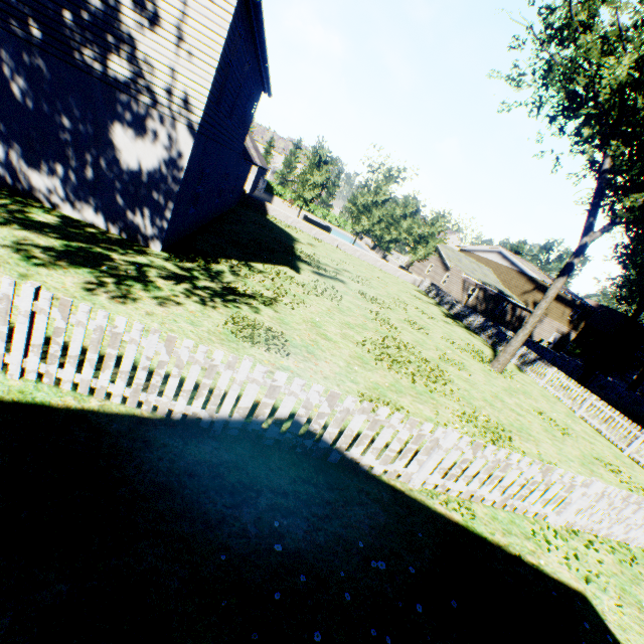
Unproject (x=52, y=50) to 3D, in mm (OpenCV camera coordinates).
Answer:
(-6309, -6356, 7547)

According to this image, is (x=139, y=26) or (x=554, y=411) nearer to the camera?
(x=139, y=26)

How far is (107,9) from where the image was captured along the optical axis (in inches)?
290

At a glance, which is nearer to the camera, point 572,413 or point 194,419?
point 194,419

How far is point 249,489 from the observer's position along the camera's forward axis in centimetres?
409

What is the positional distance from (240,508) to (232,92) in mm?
12012

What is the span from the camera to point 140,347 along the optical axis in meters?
5.50

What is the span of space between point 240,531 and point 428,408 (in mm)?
6405

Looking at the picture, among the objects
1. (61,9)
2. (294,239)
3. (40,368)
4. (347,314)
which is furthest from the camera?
(294,239)

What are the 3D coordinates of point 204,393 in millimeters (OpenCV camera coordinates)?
(-1573, 965, 4320)

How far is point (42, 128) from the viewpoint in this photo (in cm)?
812

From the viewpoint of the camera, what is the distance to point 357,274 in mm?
23484

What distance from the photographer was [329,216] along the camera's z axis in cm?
6166

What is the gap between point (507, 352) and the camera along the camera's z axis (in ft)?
53.2

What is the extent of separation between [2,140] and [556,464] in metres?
17.4

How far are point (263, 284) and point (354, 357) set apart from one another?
14.4ft

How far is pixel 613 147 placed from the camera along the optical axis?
1148 cm

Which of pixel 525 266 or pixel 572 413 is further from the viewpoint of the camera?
pixel 525 266

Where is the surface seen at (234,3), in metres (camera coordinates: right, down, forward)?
(-2.05, -7.49, 7.57)

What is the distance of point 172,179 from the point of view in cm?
891

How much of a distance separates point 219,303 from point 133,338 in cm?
465

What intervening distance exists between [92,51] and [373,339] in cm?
1100

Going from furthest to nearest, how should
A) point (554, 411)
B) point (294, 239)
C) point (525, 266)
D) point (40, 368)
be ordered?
point (525, 266)
point (294, 239)
point (554, 411)
point (40, 368)
